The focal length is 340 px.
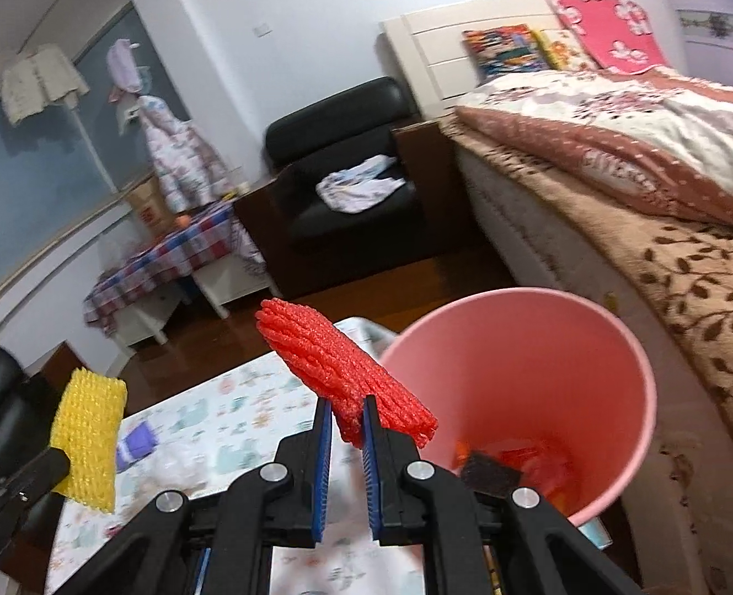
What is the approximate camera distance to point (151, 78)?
58.66 inches

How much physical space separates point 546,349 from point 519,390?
0.218 feet

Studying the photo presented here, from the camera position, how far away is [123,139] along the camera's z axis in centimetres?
179.4

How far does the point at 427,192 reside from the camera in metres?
1.25

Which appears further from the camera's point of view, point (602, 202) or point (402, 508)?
point (602, 202)

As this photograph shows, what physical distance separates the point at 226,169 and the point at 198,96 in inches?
20.19

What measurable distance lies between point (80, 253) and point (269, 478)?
2441 mm

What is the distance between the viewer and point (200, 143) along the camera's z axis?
1596 mm

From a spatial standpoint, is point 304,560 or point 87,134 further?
point 87,134

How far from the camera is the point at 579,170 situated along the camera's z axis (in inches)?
17.70

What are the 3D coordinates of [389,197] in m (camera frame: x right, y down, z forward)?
(0.088, -0.378, 1.250)

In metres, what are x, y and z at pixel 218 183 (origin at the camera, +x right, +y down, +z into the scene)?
(-0.841, -0.669, 1.750)

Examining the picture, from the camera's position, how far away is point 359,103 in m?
1.55

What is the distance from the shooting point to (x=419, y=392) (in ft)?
1.00

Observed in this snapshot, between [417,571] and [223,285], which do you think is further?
[223,285]

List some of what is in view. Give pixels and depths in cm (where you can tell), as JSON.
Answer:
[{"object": "red foam net", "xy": [344, 384]}, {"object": "pink bin", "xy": [621, 428], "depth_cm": 18.9}, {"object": "bed", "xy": [653, 169]}]

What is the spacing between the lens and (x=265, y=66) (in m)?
1.56

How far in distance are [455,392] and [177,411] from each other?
13.89 inches
